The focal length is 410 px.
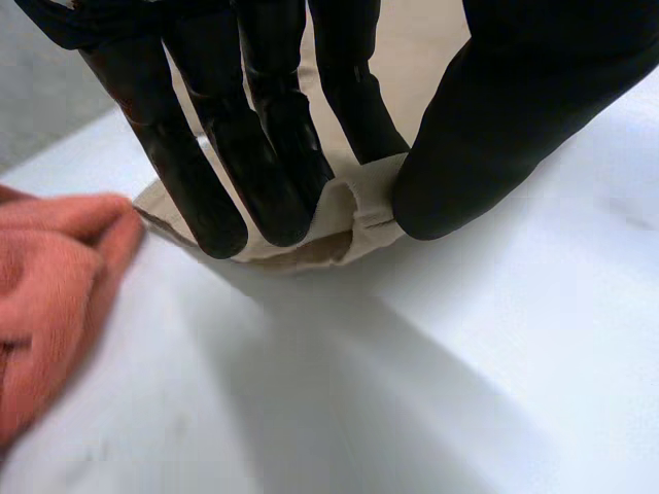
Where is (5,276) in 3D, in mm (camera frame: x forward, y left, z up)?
(223, 181, -14)

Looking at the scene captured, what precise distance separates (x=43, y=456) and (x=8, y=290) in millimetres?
90

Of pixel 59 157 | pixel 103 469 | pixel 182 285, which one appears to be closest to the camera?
pixel 103 469

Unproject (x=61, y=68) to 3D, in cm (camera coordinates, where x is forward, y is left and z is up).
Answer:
(57.6, 38.7, 26.2)

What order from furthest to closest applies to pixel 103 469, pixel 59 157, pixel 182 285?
pixel 59 157, pixel 182 285, pixel 103 469

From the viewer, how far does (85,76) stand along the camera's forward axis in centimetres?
59.7

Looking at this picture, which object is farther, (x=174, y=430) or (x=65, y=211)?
(x=65, y=211)

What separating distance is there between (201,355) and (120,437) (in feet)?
0.171

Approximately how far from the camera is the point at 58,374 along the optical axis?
21.6 centimetres

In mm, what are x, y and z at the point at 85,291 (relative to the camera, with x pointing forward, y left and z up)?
(236, 144, -24)

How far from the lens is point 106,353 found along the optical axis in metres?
0.232

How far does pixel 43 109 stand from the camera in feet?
1.918

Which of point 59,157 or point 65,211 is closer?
point 65,211

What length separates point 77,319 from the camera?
0.227 meters

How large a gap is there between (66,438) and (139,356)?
0.050 meters

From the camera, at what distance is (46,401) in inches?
8.52

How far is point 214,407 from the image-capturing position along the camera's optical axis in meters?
0.193

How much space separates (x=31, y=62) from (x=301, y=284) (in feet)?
1.917

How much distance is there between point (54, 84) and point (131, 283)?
1.596 ft

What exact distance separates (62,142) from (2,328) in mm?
505

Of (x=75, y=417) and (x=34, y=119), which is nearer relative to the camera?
(x=75, y=417)

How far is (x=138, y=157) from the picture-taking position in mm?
478

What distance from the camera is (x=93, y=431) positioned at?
200 millimetres
